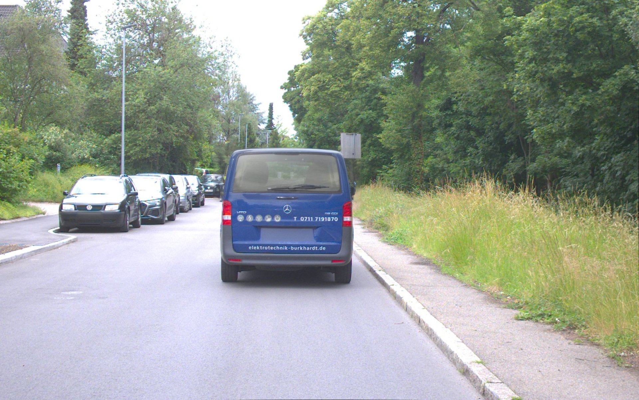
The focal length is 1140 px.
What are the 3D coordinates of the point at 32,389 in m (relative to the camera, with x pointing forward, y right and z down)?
(8.14, -2.03, 1.37)

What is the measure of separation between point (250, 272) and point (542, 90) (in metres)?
25.8

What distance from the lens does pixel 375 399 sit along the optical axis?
7938 mm

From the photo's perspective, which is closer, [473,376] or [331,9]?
[473,376]

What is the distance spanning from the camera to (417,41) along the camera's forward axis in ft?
162

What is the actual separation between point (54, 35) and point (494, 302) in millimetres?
42059

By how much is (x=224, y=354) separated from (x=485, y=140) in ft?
162

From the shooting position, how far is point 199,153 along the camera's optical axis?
75.9m

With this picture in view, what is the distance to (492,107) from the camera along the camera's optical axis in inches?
2095

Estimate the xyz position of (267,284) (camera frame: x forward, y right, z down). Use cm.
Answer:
(1643, -73, 126)

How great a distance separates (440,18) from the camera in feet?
146

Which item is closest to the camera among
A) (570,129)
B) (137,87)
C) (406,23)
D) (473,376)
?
(473,376)

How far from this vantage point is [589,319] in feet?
35.5

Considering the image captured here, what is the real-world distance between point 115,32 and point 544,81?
44.2 metres

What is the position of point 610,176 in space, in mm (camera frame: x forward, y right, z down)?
(41071, 10569, -711)

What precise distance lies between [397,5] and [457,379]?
40.0m

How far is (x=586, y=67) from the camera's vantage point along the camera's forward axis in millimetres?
30151

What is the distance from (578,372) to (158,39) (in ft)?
225

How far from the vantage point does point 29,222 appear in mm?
30024

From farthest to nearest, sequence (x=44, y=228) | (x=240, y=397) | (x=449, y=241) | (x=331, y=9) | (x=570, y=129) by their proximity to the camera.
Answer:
(x=331, y=9)
(x=570, y=129)
(x=44, y=228)
(x=449, y=241)
(x=240, y=397)

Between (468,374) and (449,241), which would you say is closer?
(468,374)

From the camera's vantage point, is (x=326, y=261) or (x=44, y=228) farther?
(x=44, y=228)

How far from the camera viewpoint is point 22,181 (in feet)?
105
